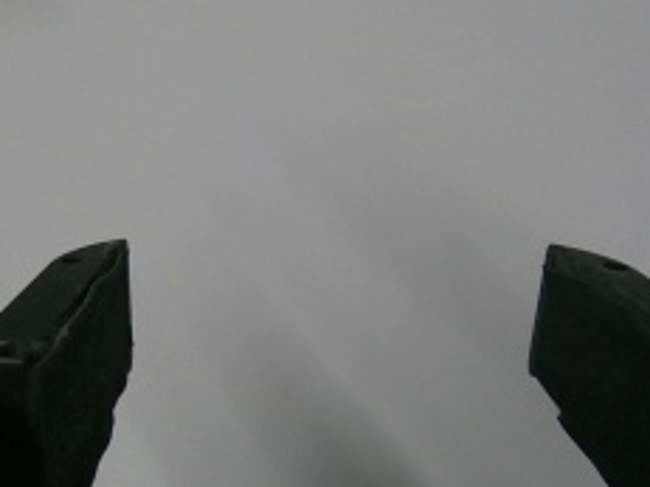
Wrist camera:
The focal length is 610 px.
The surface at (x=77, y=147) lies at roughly 212 mm from the camera.
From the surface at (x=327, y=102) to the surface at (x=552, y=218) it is 84 mm.
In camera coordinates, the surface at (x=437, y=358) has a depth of 160 mm.
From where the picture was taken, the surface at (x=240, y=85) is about 225 mm away.
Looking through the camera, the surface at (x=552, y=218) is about 183 mm away.
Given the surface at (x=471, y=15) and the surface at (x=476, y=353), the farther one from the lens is the surface at (x=471, y=15).
